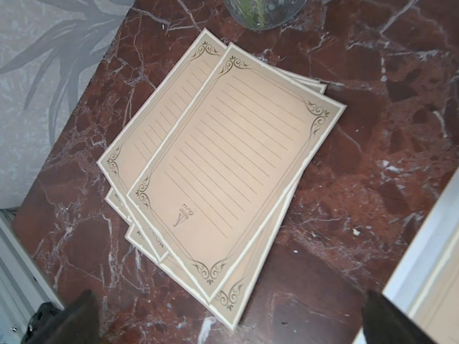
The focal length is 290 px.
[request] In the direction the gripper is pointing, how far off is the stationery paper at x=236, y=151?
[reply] around 25.7 centimetres
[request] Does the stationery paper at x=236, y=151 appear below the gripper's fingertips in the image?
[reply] nope
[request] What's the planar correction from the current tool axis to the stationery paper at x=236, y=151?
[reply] 0.7 centimetres to the right, 9.0 centimetres down
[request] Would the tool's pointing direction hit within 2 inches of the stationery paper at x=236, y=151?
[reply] nope
